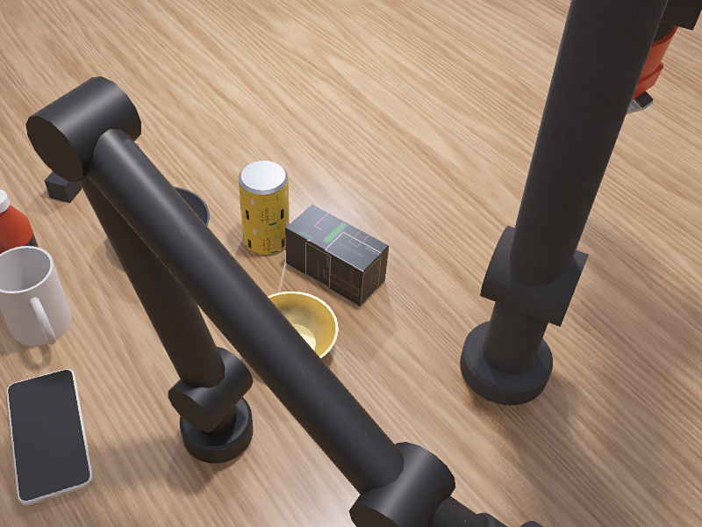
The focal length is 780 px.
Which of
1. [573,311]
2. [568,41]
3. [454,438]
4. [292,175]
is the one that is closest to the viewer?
[568,41]

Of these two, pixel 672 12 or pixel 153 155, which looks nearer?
pixel 672 12

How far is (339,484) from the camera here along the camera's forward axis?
86.4 centimetres

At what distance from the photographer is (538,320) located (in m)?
0.855

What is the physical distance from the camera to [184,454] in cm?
88.0

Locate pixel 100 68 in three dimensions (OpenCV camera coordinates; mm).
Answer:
(-445, -345, 1377)

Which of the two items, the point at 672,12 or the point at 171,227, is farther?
the point at 672,12

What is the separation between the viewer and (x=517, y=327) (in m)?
0.866

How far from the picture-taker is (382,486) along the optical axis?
2.005 feet

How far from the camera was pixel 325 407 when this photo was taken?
61.4 cm

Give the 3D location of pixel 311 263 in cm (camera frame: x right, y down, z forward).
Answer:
(-5.4, -0.1, 104.4)

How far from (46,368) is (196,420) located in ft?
0.823

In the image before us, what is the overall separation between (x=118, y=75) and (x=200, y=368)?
2.531 feet

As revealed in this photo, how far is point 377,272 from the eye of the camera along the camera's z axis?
1.030m

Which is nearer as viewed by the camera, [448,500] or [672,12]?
[448,500]

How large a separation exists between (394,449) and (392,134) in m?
0.755

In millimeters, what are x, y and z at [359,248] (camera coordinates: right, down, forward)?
(11, -20, 1011)

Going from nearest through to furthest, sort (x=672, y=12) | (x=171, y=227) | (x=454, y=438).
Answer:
1. (x=171, y=227)
2. (x=672, y=12)
3. (x=454, y=438)

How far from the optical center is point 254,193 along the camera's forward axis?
100.5 cm

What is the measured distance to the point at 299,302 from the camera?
1.005 m

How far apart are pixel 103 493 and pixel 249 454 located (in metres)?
0.162

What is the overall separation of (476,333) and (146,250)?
17.68 inches

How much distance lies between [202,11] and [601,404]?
106.2 cm
